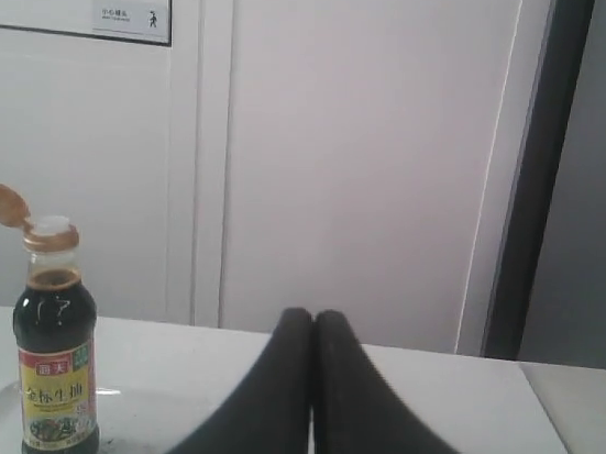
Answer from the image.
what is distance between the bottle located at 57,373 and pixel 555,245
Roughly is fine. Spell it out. thirty-six inches
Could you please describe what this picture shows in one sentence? A bottle of dark liquid with its cap flipped open and a red and yellow label stands at the left of a white surface, in front of pale wall panels, with a dark gripper at the bottom of the view.
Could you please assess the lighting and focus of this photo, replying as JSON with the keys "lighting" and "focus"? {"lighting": "soft and fairly even", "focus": "slightly soft"}
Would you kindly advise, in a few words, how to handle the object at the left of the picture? Keep it upright to avoid spilling.
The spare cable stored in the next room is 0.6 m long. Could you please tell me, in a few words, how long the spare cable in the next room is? 0.6 m
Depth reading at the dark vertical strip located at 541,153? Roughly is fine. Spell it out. forty-one inches
